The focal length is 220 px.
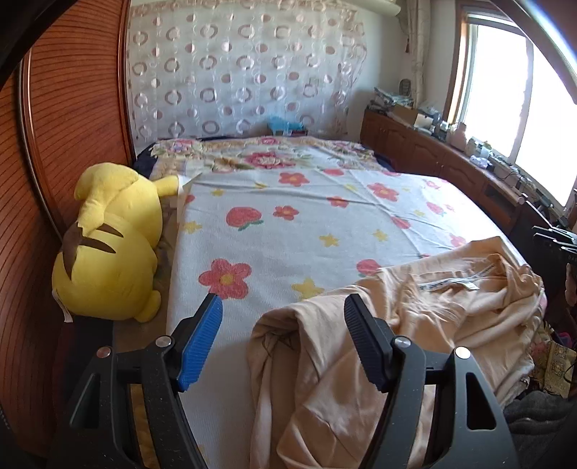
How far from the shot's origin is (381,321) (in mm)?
85

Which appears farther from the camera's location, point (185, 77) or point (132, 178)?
point (185, 77)

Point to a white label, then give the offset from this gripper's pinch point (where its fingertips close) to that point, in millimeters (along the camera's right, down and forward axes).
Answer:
(470, 286), offset (223, 17, 58)

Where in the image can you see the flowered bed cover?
[288,224]

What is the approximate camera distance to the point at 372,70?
160.4 centimetres

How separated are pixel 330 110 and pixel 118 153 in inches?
72.57

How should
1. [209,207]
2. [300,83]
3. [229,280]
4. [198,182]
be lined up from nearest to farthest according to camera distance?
1. [229,280]
2. [209,207]
3. [198,182]
4. [300,83]

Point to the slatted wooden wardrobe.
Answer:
[65,126]

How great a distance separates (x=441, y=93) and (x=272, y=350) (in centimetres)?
235.9

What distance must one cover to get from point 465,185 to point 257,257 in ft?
5.132

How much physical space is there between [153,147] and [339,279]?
48.71 inches

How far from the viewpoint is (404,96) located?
1.657 m

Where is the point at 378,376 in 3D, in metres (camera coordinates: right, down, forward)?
(0.033, 0.046, 0.062)

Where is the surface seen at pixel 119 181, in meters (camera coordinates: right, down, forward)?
(-0.326, -0.123, 0.346)

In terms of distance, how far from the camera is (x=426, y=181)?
1.489 ft

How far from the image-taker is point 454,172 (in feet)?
3.743

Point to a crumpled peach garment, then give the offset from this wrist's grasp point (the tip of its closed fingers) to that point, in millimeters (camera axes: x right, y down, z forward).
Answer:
(432, 318), offset (119, 24, 8)

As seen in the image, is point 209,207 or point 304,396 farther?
point 209,207

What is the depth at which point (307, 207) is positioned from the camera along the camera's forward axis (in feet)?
1.029

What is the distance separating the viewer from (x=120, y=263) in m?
0.325

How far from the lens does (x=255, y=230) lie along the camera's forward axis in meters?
0.270

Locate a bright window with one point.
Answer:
(505,90)

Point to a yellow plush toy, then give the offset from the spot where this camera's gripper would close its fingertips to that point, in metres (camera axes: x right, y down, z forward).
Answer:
(108, 245), offset (-0.323, -0.029, 0.189)
